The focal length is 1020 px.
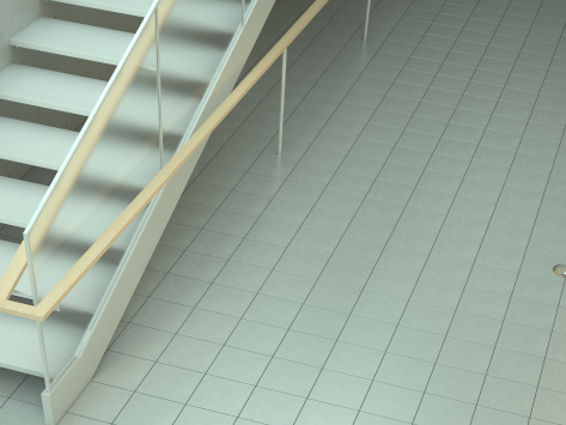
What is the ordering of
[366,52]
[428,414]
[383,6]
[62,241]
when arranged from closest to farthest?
[62,241], [428,414], [366,52], [383,6]

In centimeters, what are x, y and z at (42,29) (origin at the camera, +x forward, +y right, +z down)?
(812, -170, -121)

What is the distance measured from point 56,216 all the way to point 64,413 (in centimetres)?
111

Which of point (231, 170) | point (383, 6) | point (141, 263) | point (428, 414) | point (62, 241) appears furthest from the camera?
point (383, 6)

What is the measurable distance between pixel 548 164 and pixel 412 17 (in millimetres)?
3317

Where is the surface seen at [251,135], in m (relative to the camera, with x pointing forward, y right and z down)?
(9.17, -0.26, -0.58)

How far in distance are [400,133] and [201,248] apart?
2.57 m

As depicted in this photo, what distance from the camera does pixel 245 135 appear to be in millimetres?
9156

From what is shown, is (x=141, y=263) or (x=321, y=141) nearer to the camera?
(x=141, y=263)

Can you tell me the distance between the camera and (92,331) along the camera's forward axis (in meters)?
6.06

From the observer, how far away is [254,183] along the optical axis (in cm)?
842

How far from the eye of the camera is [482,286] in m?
7.28

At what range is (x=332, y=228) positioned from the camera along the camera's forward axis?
7886mm

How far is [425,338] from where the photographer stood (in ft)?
22.0

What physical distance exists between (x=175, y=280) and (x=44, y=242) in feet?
5.98

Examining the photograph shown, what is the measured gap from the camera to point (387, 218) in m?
8.06

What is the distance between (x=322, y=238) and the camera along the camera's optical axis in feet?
25.4

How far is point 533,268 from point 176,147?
2.62 m

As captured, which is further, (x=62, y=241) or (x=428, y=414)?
(x=428, y=414)

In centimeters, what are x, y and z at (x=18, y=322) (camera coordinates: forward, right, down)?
(629, -159, 63)

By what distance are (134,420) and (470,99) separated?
540 centimetres

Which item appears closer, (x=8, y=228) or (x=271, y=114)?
(x=8, y=228)

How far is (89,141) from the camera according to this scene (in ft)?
18.9
